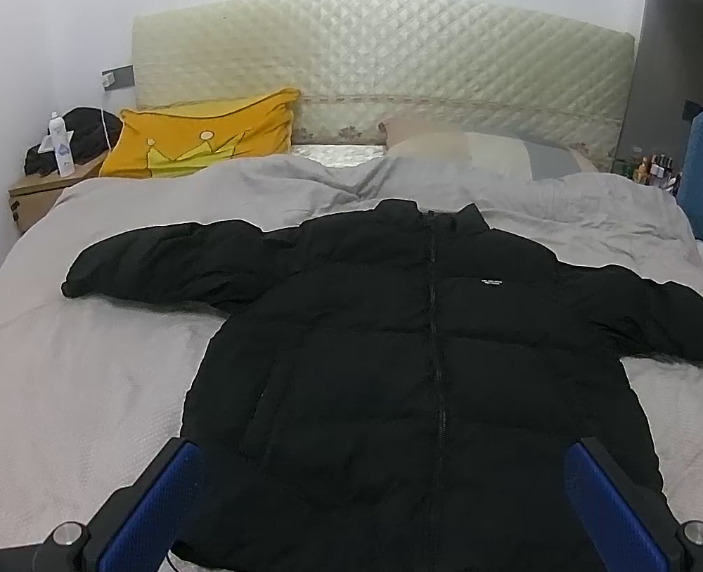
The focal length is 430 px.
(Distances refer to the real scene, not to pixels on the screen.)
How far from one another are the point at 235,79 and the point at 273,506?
134.0 cm

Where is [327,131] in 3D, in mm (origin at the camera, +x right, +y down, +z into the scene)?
(-87, -521, 1404)

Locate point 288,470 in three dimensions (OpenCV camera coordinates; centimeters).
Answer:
(-6.6, 18.4, 40.8)

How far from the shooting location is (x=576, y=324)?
0.596 m

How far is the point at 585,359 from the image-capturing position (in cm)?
54.6

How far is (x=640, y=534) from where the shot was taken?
0.063 m

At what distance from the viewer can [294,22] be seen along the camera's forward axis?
121.3 cm

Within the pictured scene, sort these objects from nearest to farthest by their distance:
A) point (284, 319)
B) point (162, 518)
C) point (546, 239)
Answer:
1. point (162, 518)
2. point (284, 319)
3. point (546, 239)

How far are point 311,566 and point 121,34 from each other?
5.760ft

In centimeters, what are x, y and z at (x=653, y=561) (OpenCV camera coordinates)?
(5.7, 5.2, 5.5)

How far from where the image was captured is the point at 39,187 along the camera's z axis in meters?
1.201

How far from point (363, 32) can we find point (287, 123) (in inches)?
15.25

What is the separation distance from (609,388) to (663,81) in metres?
1.411

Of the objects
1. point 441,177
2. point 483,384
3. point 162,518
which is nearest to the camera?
point 162,518

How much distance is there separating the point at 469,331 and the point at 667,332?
35.0 cm

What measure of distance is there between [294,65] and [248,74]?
158 mm

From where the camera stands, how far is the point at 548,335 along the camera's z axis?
1.901 ft

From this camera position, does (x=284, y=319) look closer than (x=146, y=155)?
Yes

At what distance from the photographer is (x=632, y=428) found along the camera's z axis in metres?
0.445

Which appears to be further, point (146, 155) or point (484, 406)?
point (146, 155)

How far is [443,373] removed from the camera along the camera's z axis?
503mm

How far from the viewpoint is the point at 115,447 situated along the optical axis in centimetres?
46.0

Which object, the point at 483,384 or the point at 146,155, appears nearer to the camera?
the point at 483,384
